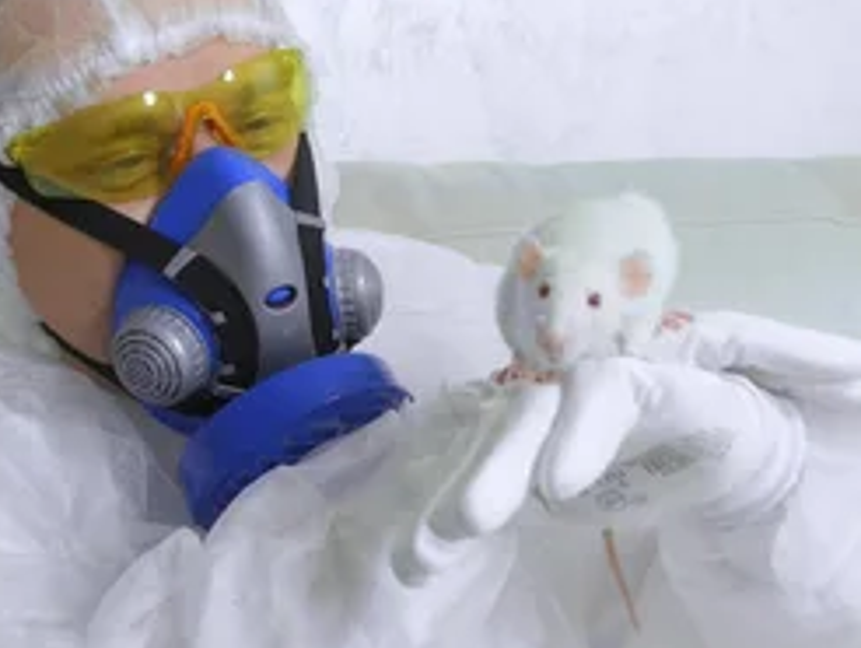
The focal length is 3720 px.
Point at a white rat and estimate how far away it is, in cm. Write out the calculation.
Location: (589, 299)
Edge pixels: (596, 201), (631, 621)
Size in the image = √((631 − 596)² + (621 − 201)²) = 421 px
Actual size ≈ 17.7 cm
Distance from the camera = focal length × actual size ÷ size in the image = 3720 × 17.7 ÷ 421 = 156.4 cm
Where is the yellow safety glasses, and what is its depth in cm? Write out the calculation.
Location: (169, 131)
Edge pixels: (26, 173), (309, 89)
Size in the image = √((309 − 26)² + (173 − 89)²) = 295 px
Actual size ≈ 14.1 cm
Distance from the camera = focal length × actual size ÷ size in the image = 3720 × 14.1 ÷ 295 = 177.8 cm
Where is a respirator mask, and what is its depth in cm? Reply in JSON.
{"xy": [211, 267], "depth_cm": 175.1}
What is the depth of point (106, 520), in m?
1.776
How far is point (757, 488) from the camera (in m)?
1.656
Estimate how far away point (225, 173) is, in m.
1.751
